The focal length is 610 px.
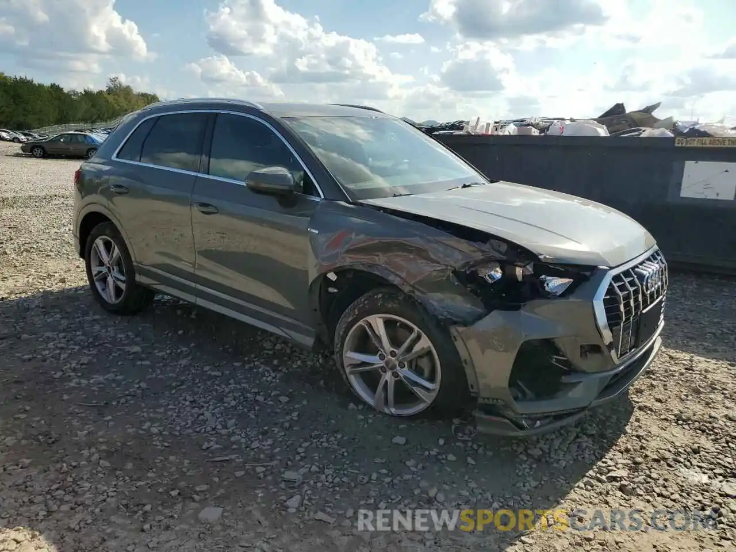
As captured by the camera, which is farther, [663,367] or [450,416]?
[663,367]

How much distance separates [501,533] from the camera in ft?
8.85

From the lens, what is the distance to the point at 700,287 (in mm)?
6430

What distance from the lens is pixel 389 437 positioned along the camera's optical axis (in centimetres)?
343

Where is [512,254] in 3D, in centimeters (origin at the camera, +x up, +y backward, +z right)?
(11, -297, 71)

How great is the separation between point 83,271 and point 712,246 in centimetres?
708

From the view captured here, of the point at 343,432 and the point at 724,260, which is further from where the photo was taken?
the point at 724,260

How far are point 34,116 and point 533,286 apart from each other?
267 feet

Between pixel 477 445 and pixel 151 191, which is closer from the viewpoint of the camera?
pixel 477 445

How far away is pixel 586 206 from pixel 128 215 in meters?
3.53

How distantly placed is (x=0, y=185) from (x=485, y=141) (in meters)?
15.7

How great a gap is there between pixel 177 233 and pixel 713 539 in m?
3.78

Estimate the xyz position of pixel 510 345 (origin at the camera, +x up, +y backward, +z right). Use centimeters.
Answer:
(-34, -295, 69)

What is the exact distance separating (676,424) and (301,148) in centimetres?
283

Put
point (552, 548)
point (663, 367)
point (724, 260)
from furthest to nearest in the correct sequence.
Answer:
point (724, 260), point (663, 367), point (552, 548)

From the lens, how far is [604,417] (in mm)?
3641

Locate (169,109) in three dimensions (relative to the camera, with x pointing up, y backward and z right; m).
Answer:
(1.35, -4.89, -1.61)

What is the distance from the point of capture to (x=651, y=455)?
3.28 meters

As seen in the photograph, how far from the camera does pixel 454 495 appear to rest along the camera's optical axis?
2947 mm

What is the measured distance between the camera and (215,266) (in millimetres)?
4285

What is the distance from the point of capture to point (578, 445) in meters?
3.37

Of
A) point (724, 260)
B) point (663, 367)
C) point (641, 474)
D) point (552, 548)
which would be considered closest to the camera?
point (552, 548)

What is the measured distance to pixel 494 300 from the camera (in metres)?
2.98
